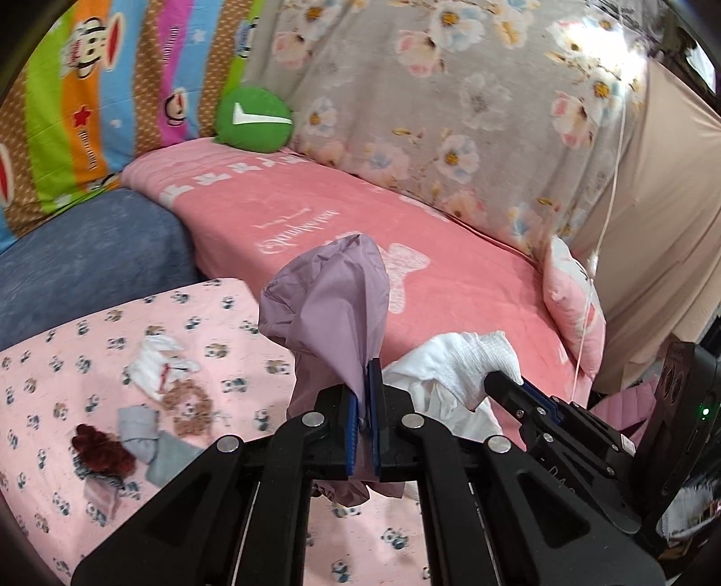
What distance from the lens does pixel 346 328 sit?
0.378 ft

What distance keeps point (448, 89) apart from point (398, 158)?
0.33 meters

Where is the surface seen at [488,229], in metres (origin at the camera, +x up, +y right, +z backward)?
(0.249, 0.460, -0.961)

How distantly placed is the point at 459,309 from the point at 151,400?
0.60m

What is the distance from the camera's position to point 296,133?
1033 millimetres

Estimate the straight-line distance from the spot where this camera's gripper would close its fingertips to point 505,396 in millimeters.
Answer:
95

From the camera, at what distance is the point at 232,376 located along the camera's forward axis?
354 mm

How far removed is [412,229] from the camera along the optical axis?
0.81 meters

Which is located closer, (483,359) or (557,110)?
(483,359)

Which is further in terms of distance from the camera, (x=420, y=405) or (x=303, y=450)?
(x=420, y=405)

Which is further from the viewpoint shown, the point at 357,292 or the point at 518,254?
the point at 518,254

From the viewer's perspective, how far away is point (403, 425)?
76 mm

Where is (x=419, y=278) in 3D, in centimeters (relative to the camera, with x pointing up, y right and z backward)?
(3.8, 12.0, -62.7)

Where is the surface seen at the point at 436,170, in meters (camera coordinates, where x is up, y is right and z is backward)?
(0.456, 0.253, -0.917)

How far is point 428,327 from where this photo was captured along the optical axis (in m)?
0.52

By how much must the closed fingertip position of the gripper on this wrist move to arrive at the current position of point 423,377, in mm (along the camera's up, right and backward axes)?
(-18, 37, -41)

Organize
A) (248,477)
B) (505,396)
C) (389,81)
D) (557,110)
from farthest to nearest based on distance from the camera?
(389,81) > (557,110) > (505,396) > (248,477)

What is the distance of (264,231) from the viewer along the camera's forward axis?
1.856ft

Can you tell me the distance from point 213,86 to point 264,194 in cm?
62.2

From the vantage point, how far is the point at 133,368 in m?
0.27

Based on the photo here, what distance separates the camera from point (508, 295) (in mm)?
703

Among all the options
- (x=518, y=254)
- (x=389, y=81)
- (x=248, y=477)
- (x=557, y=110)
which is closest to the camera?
(x=248, y=477)

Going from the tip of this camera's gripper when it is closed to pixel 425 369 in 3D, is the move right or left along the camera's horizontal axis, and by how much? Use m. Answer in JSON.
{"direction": "right", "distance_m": 0.038}

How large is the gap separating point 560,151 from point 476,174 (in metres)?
0.33

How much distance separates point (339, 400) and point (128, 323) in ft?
1.49

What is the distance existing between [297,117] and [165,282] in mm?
865

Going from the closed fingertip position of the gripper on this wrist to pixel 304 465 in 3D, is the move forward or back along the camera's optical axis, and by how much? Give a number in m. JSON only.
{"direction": "back", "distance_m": 0.069}
